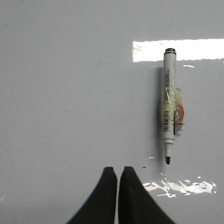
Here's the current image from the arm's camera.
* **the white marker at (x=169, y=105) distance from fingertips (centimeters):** 17.8
